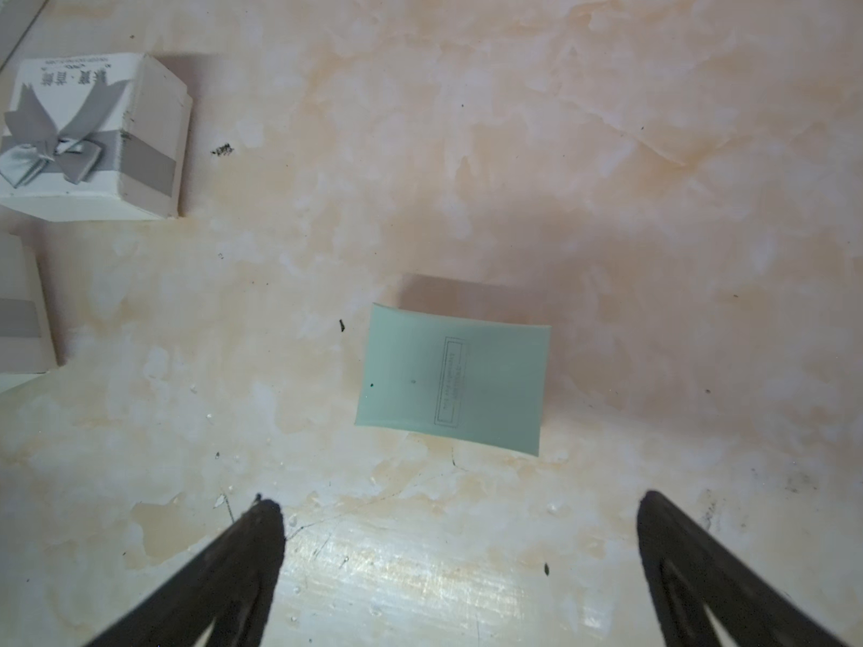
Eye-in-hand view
Operator: Would rotating the camera to the right push the grey bow at pixel <47, 144> further from the centre of view?
A) yes B) no
Robot: A
Operator: To drag the white box at pixel <130, 187> toward the centre of the photo, which way should it be pulled, right or left?
A) left B) right
Robot: B
